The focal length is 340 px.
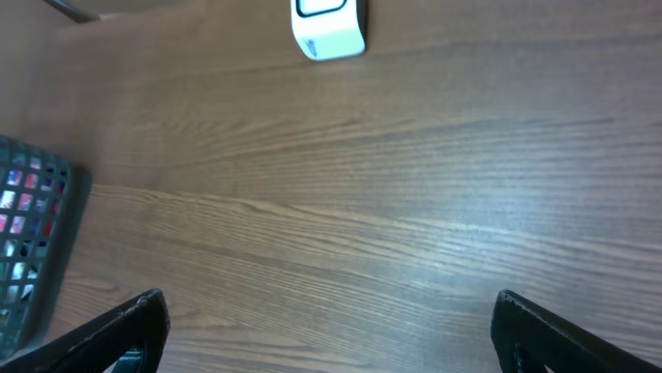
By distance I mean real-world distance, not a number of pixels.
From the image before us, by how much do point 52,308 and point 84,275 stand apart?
0.292ft

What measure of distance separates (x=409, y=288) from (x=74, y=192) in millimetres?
610

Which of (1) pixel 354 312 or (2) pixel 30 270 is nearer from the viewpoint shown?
(1) pixel 354 312

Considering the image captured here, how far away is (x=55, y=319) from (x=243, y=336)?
0.406 m

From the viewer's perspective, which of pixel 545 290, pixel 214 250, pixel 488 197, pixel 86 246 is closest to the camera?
pixel 545 290

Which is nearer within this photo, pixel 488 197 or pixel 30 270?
pixel 488 197

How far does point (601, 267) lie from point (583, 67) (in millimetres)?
202

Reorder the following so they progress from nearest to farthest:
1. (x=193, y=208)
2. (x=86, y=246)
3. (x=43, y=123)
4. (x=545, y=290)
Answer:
(x=545, y=290) → (x=193, y=208) → (x=86, y=246) → (x=43, y=123)

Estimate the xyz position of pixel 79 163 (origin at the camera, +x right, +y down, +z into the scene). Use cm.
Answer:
(-49.9, -4.3, 66.7)

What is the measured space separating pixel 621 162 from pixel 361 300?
0.292m

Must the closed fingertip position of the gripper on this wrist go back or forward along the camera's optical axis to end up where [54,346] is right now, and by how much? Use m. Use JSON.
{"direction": "back", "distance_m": 0.033}

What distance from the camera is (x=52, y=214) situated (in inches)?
22.53

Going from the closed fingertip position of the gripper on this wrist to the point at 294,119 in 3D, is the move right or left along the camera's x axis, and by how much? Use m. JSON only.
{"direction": "left", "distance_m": 0.048}

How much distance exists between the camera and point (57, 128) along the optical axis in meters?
0.729

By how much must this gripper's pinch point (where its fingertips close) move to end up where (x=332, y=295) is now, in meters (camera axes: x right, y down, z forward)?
(0.006, 0.096, 0.302)

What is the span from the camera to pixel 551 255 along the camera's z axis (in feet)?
1.046

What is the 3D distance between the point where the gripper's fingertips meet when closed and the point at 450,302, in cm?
29.3

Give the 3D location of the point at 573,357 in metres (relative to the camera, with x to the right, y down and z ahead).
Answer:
(0.048, 0.034, 0.064)

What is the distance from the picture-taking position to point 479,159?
0.366 metres

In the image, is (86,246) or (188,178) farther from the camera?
(86,246)

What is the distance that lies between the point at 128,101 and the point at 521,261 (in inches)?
27.71

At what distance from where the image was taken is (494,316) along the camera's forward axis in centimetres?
9.4

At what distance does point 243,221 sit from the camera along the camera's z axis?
47.3 centimetres

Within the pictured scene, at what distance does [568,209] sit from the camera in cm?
32.2

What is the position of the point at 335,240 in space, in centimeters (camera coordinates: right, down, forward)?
(0.9, 6.8, 41.1)

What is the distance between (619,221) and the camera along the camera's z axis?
30.5 centimetres

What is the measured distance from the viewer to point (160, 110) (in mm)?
602
